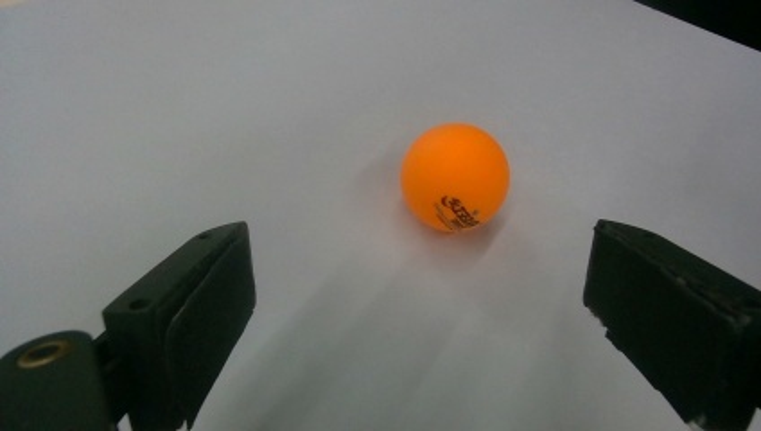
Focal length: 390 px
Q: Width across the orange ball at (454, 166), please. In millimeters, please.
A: 38
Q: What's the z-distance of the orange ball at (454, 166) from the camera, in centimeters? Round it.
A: 13
